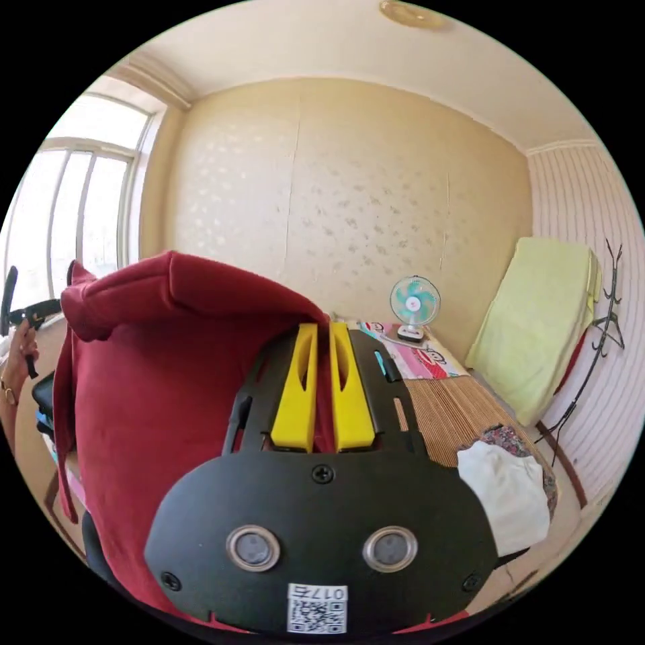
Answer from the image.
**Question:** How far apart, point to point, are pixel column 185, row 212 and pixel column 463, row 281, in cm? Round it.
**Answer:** approximately 227 cm

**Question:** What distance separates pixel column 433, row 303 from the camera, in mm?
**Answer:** approximately 991 mm

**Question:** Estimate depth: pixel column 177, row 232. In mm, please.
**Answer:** approximately 1163 mm

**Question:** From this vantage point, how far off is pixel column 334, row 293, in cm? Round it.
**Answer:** approximately 132 cm

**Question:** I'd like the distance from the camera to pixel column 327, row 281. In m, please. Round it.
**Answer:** approximately 1.29 m

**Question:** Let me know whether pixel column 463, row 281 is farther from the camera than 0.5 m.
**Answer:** yes

